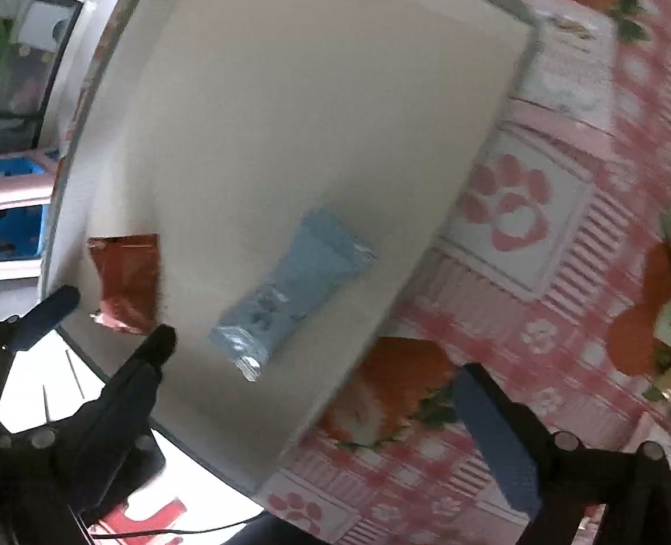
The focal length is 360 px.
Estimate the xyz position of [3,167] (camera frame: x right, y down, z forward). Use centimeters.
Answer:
(-109.2, -34.2, 76.6)

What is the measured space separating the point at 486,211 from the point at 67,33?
1564 mm

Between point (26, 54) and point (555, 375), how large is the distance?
159.4 cm

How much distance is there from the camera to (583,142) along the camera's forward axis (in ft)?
0.485

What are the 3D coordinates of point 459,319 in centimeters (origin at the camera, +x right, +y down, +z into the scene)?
(6.5, 2.5, 17.9)

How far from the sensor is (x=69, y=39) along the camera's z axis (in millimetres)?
880

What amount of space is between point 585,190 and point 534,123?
0.143ft

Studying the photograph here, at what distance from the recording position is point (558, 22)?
0.137m

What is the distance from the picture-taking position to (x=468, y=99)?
0.501 ft

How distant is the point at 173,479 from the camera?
45.47 inches

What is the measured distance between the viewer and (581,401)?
16.8 centimetres

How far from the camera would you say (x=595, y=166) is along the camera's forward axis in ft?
0.481

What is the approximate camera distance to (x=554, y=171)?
0.154 metres
